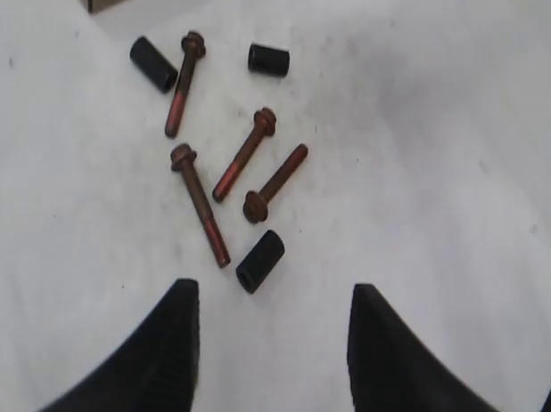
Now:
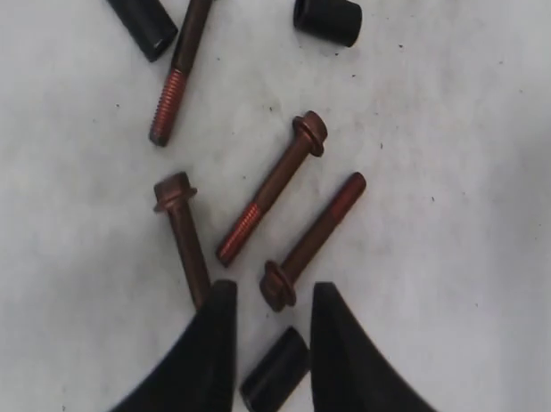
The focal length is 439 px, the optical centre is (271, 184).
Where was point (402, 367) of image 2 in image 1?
[358, 274]
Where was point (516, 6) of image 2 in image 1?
[383, 50]
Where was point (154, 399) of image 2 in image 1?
on the gripper
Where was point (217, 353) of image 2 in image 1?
on the gripper
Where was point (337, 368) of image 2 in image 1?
on the gripper
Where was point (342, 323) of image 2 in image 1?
on the gripper
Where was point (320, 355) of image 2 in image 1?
on the gripper
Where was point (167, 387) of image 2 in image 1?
on the gripper
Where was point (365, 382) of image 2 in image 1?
on the gripper
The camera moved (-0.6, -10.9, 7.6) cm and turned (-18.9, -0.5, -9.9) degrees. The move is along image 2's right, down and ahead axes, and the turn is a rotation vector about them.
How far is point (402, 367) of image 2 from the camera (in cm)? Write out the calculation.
Same point in image 1: (358, 274)
Lens distortion: small
With the camera's turn undone = (358, 274) rotated by (18.9, 0.5, 9.9) degrees = (356, 142)
Disparity in y = 142 − 367 = -225 px
Pixels from centre = 142 − 184 = -42 px
Depth = (focal length × move down − pixels from centre × move ahead) ÷ disparity = (439 × (-10.9) − (-42) × 7.6) ÷ (-225) = (-4785.1 − (-319.2)) ÷ (-225) = -4465.9 ÷ (-225) = 19.8 cm
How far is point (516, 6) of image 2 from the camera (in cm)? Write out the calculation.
Same point in image 1: (383, 50)
Lens distortion: small
With the camera's turn undone = (383, 50) rotated by (18.9, 0.5, 9.9) degrees = (446, -106)
Disparity in y = -106 − 6 = -112 px
Pixels from centre = -106 − 184 = -290 px
Depth = (focal length × move down − pixels from centre × move ahead) ÷ disparity = (439 × (-10.9) − (-290) × 7.6) ÷ (-112) = (-4785.1 − (-2204)) ÷ (-112) = -2581.1 ÷ (-112) = 23.0 cm
